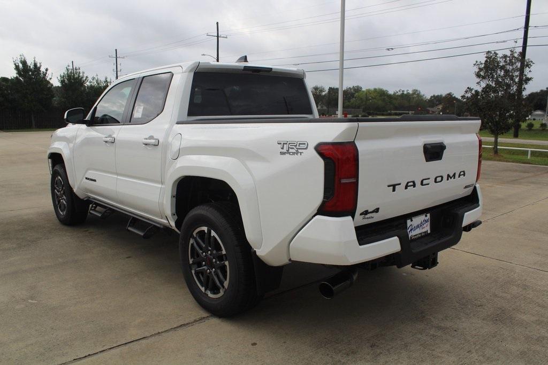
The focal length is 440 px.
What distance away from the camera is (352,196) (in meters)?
2.55

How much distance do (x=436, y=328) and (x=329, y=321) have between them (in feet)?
2.56

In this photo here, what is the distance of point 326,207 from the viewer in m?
2.56

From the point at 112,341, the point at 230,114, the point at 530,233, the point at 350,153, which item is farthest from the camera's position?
the point at 530,233

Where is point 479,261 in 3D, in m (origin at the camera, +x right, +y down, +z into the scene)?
(2.18, 0.83, 4.64)

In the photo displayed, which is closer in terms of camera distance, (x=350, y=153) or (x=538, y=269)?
(x=350, y=153)

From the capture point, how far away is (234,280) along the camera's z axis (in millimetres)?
3064

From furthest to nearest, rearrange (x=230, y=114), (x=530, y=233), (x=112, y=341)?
(x=530, y=233) > (x=230, y=114) > (x=112, y=341)

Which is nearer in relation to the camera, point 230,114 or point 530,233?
point 230,114

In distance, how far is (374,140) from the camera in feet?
8.80

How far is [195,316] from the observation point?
3369 millimetres

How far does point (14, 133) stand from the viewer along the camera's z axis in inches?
1228

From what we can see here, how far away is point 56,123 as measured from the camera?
42.1 m

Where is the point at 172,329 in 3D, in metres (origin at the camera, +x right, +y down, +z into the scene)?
(-0.73, 1.07, 3.16)

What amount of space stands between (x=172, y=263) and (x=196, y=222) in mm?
1405

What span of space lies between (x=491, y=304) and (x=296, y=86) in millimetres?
2816

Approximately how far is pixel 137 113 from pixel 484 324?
355 cm

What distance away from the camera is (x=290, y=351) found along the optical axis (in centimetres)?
290

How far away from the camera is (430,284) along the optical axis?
13.3 ft

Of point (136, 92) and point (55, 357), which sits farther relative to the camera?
point (136, 92)

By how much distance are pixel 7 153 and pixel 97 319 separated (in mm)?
15430

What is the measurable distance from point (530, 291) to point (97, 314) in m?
3.66

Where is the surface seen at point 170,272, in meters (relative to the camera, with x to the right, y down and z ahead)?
(-1.02, 0.88, 4.31)
